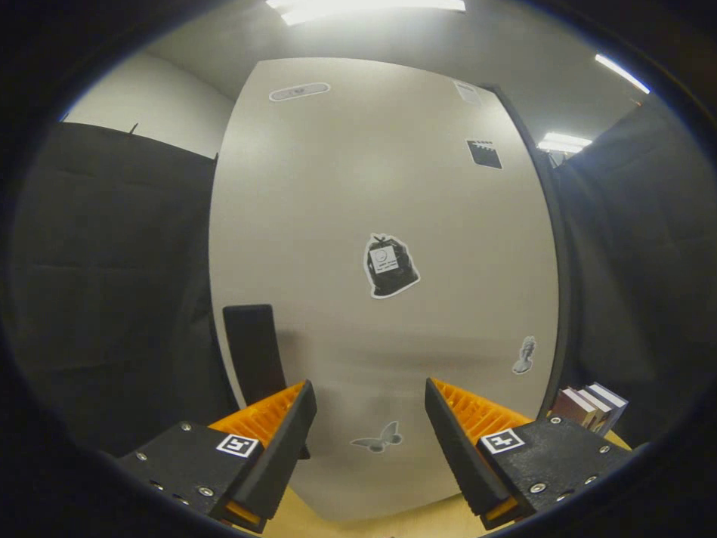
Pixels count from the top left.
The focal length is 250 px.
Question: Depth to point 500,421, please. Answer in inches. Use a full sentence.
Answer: Point 500,421 sits 3.0 in from the camera.

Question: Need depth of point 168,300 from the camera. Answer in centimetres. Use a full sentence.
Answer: Point 168,300 has a depth from the camera of 75.7 cm.

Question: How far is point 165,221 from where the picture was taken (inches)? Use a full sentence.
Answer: In this image, the depth of point 165,221 is roughly 31.2 in.

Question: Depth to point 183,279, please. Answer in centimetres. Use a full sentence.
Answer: The estimated depth of point 183,279 from the camera is 85.4 cm.

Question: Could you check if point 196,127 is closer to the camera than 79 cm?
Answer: No

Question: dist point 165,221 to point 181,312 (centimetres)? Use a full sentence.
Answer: Going straight from point 165,221 to point 181,312 covers 44.3 cm.

